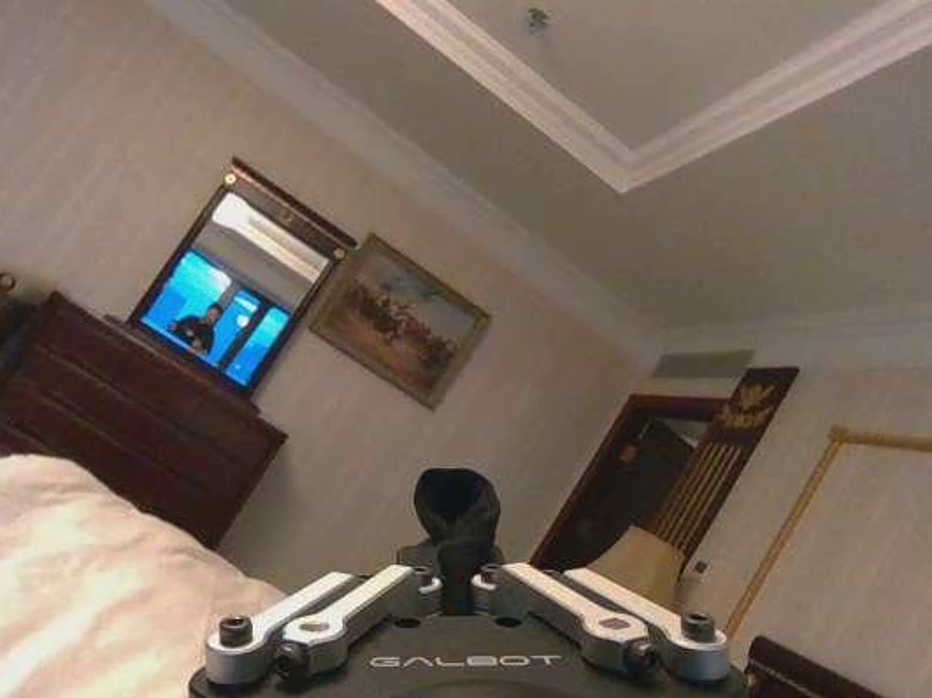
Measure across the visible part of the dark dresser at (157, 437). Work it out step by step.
Real size ≈ 110.2 cm
Edge pixels: (14, 357), (251, 490)
Apparent size = √((251 - 14)² + (490 - 357)²) = 272 px
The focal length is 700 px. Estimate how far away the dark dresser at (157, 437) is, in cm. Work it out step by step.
Depth = focal length × real size / apparent size = 700 × 110.2 / 272 = 283.6 cm
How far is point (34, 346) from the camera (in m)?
2.803
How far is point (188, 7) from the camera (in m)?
3.296
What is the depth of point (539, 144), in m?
2.908
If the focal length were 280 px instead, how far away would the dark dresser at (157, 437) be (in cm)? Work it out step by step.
Depth = focal length × real size / apparent size = 280 × 110.2 / 272 = 113.4 cm
